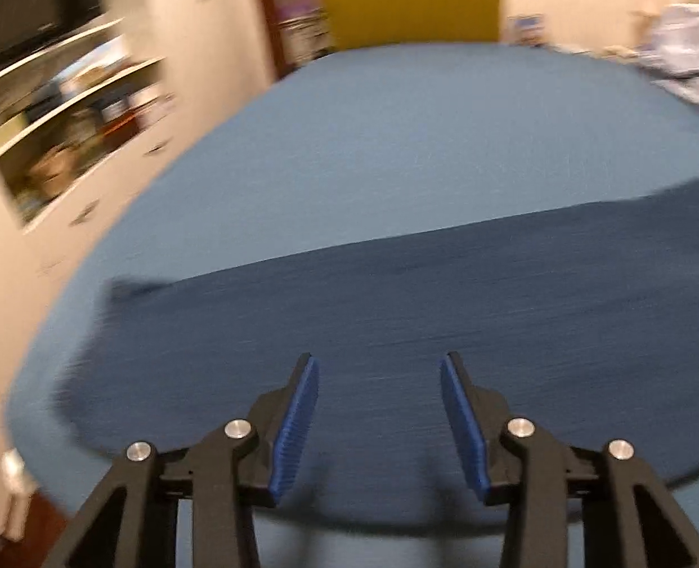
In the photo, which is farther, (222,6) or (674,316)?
(222,6)

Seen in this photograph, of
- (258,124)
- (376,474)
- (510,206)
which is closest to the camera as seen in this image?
(376,474)

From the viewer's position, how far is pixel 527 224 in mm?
280

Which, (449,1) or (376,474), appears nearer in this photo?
(376,474)

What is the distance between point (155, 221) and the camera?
43.1cm

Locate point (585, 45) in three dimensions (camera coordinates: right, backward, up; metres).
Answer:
(1.504, -1.489, 1.578)

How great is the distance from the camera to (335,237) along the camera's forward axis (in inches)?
12.61

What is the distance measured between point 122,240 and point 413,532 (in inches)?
19.18

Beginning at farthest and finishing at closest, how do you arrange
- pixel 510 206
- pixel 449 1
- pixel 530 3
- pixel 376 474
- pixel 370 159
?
1. pixel 530 3
2. pixel 449 1
3. pixel 370 159
4. pixel 510 206
5. pixel 376 474

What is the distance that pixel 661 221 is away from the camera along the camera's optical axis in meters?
0.247

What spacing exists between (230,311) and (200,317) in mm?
29

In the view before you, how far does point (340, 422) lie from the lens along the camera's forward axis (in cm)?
19.0

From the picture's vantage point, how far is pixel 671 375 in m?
0.151

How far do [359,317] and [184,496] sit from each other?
7.29 inches

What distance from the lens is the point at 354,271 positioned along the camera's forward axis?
27.7 centimetres

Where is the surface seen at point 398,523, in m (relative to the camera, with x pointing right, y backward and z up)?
(0.022, -0.148, -0.124)

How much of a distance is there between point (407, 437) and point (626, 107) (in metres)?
0.845

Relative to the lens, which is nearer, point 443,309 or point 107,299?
point 443,309

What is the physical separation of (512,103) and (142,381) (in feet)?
2.331

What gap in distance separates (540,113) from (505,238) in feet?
1.345

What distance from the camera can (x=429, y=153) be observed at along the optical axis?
0.419 metres

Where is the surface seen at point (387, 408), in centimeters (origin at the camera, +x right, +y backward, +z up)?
(2.1, -19.0, -7.2)

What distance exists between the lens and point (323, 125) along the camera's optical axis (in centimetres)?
56.4
